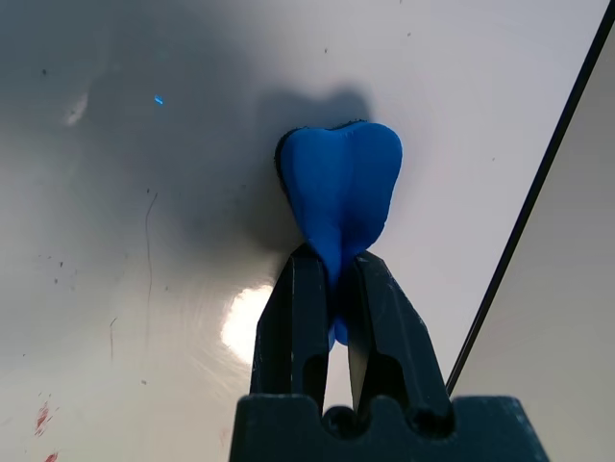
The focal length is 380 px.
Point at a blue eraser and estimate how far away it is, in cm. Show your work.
Location: (342, 187)
Edges: (294, 217), (397, 176)
Apparent size = sqrt((397 - 294)^2 + (217 - 176)^2) = 111 px
Physical size: about 3.3 cm
Depth = focal length * physical size / apparent size = 380 * 3.3 / 111 = 11.3 cm
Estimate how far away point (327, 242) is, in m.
0.11
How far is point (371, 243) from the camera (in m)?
0.12
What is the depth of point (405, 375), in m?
0.08
